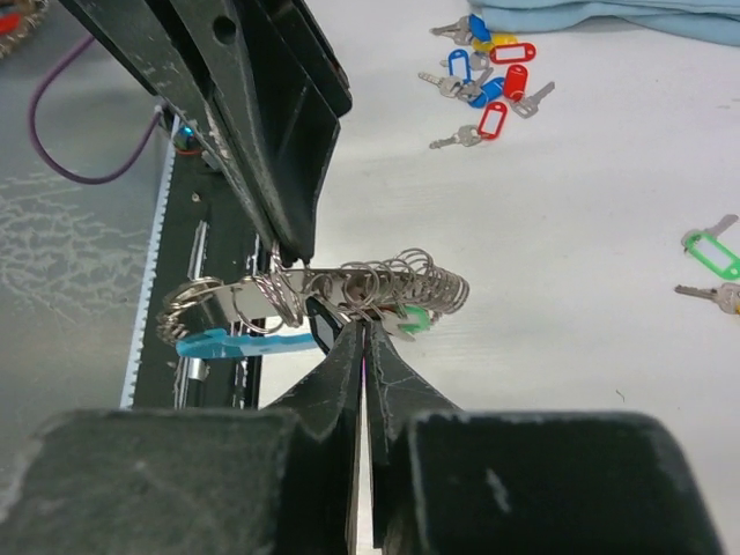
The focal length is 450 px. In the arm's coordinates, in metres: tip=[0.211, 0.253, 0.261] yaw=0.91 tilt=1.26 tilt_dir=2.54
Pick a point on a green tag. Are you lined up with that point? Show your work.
Green tag: at (702, 245)
Where the gripper would land, going straight down: (415, 404)
Gap right in the picture ≈ 0.251 m
Gap up in the picture ≈ 0.127 m
Picture right, in the arm's axes = (cos(yaw), sin(yaw)) = (cos(0.91), sin(0.91)) = (0.614, 0.790)
Picture up, in the arm's axes = (-sin(yaw), cos(yaw)) = (-0.790, 0.614)
Move = gap right · picture right + gap up · picture up = 0.251 · (0.614, 0.790) + 0.127 · (-0.790, 0.614) = (0.054, 0.276) m
Goal = tip + move = (0.211, 0.253) + (0.054, 0.276) = (0.265, 0.529) m
Distance to move = √(0.054² + 0.276²) = 0.281 m
Lined up (within 0.02 m)? 0.281 ≥ 0.02, so no
